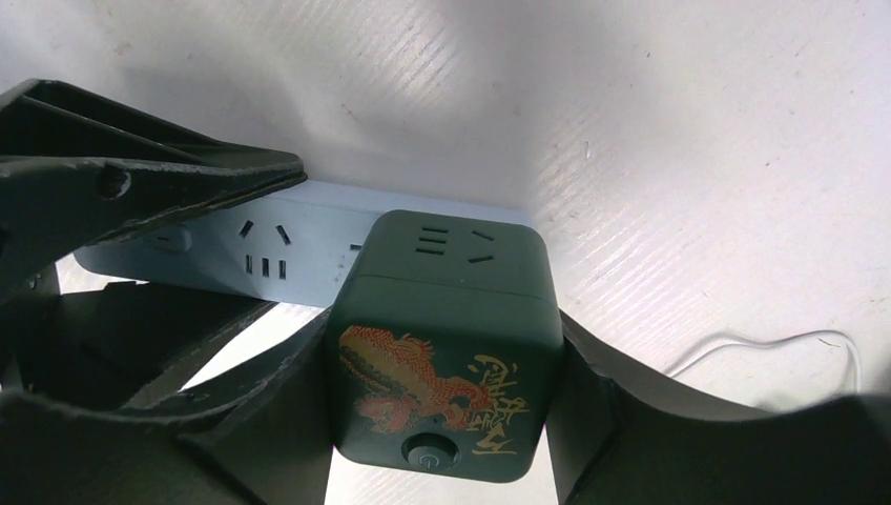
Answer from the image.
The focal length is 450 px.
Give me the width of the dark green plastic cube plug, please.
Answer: Around 5.4 cm
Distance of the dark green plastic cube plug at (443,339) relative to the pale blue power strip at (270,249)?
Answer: Around 8.7 cm
